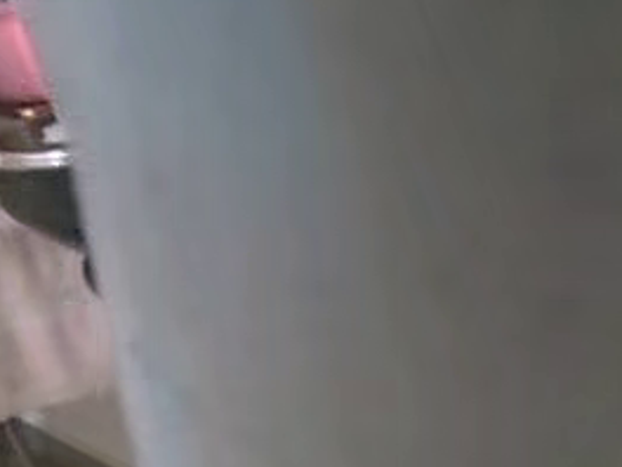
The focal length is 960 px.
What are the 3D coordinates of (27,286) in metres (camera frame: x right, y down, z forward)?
(-0.268, 0.052, 0.936)

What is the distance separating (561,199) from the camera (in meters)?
0.050

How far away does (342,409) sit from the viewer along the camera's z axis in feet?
0.181

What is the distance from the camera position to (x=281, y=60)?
0.173 feet

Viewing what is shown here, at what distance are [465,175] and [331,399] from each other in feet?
0.050

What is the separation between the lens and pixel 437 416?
53 mm

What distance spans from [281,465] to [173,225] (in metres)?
0.016

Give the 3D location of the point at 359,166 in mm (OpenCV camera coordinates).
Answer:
(3, -4, 52)

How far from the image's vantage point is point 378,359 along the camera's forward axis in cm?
5.4

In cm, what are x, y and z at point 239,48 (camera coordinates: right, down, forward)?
(-0.4, -1.0, 5.4)

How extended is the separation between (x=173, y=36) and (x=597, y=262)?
0.027 metres

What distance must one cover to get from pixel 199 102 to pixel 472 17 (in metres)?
0.016

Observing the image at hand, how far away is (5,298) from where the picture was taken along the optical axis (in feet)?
3.037

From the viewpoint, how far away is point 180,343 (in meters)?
0.062

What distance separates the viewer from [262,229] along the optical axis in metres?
0.055

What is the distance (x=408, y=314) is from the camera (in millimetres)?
53
